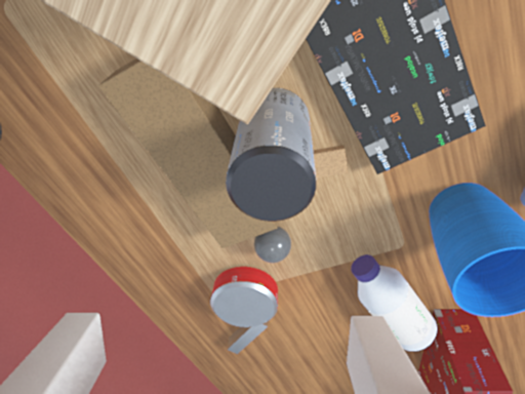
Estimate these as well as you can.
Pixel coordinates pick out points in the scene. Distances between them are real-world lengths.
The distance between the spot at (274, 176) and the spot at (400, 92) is 14.8 cm.
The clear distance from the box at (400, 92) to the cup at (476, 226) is 6.0 cm.
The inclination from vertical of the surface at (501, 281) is 3 degrees.
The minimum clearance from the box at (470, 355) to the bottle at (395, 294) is 1.1 cm.
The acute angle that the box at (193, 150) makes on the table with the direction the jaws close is 62 degrees.
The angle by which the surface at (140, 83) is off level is 0 degrees.
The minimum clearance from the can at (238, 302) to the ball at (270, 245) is 3.9 cm.
